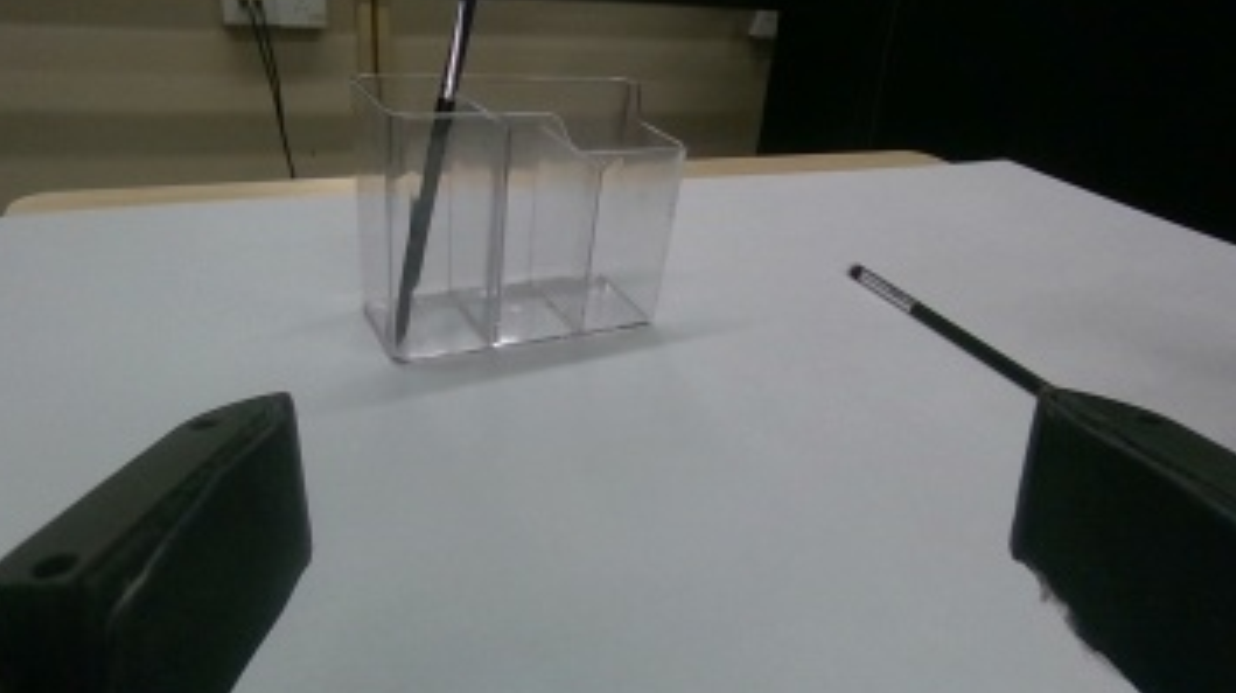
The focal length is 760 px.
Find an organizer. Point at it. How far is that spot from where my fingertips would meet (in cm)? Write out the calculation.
Where the fingertips would meet: at (650, 421), depth ≈ 11.4 cm
Organizer: at (554, 169), depth ≈ 29.3 cm
Forward = object depth - fingertip depth = 29.3 - 11.4 = 17.9 cm
Right of the fingertips ≈ -2.2 cm
Down from the fingertips ≈ -8.5 cm
Total distance = √(forward² + right² + down²) = √(17.9² + (-2.2)² + (-8.5)²) = 19.9 cm
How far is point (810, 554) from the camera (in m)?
0.243
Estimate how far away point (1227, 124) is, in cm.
102.6
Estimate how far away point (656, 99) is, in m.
1.818
